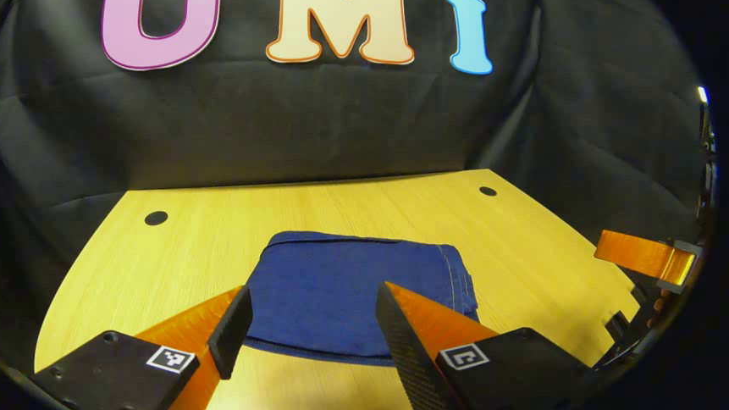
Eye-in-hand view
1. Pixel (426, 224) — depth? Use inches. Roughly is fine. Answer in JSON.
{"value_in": 22}
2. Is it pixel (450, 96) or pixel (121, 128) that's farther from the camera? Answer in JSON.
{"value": "pixel (450, 96)"}
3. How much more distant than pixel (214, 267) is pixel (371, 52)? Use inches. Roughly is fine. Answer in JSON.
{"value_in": 4}
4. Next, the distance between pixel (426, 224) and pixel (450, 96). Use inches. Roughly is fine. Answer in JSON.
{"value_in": 15}
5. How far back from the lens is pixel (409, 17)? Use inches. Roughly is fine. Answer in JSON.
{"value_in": 19}
